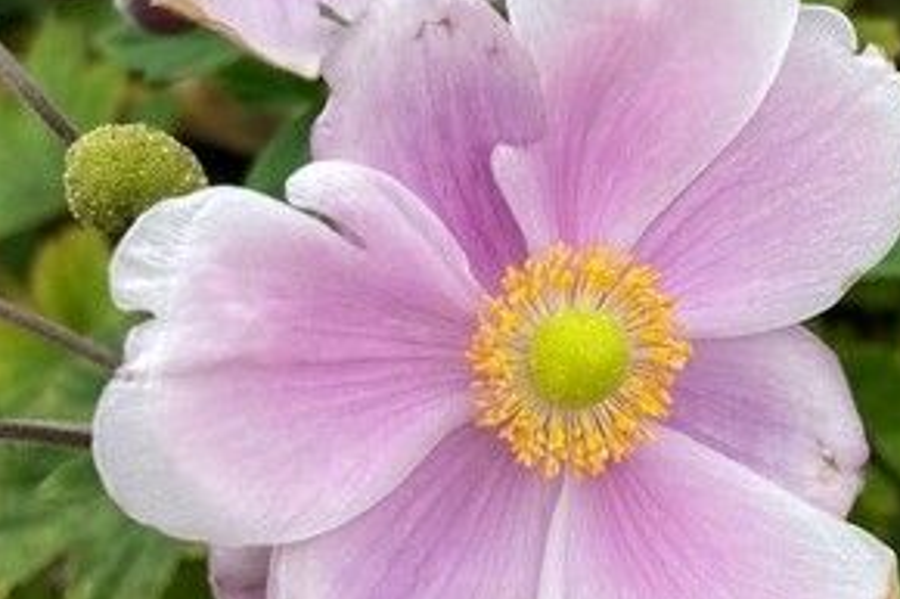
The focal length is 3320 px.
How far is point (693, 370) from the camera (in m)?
0.28
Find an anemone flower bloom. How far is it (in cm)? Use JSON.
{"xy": [544, 370], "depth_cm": 26.5}
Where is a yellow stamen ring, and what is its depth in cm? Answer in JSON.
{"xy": [575, 358], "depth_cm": 26.4}
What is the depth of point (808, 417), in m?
0.27
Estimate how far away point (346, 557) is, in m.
0.26
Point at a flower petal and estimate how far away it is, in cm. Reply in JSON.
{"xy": [283, 358], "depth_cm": 25.5}
